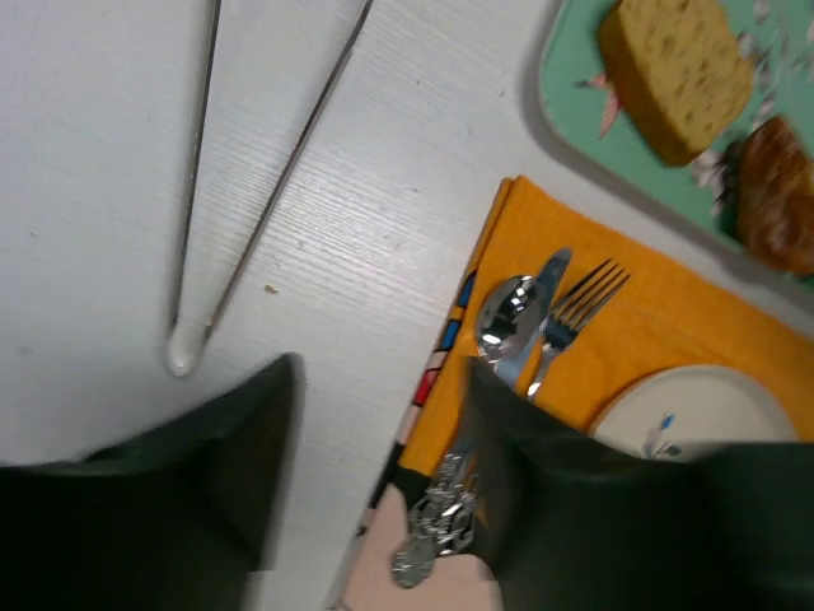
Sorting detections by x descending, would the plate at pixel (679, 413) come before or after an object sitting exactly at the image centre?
before
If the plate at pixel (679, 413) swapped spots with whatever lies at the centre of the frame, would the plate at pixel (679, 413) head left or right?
left
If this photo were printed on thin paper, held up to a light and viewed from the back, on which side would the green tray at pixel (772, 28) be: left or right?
left
